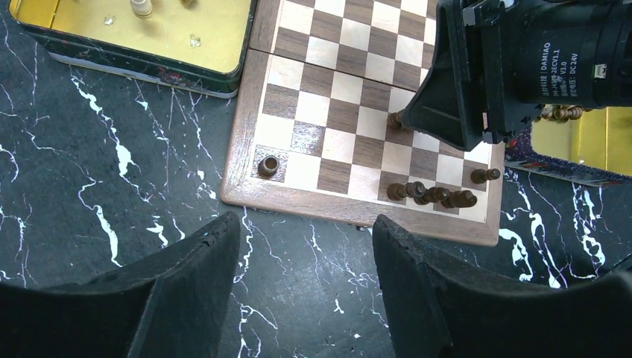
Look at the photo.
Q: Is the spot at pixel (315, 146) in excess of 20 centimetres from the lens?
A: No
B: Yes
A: B
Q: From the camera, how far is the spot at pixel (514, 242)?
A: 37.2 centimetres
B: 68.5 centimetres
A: A
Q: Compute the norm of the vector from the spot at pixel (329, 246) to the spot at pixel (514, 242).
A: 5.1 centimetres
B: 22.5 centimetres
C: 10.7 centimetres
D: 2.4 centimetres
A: B
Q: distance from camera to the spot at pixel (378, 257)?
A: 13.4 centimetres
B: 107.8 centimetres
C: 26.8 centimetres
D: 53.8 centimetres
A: A
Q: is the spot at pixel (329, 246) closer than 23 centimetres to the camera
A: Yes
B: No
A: B
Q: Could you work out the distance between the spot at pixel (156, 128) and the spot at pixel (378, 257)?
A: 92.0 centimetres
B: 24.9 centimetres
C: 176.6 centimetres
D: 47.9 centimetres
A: B
